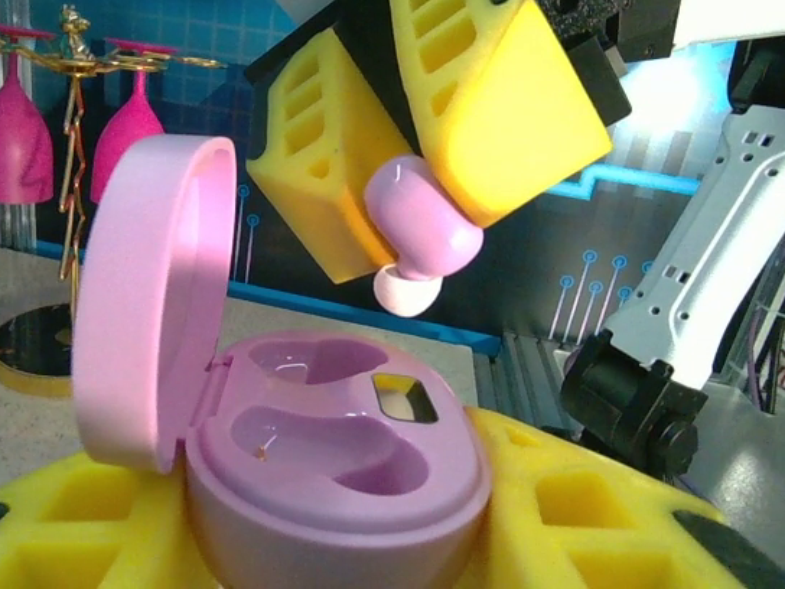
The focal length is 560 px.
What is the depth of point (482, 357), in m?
0.72
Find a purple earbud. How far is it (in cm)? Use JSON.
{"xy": [422, 236], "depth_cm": 9.1}
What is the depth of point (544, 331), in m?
0.75
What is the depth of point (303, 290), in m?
0.80
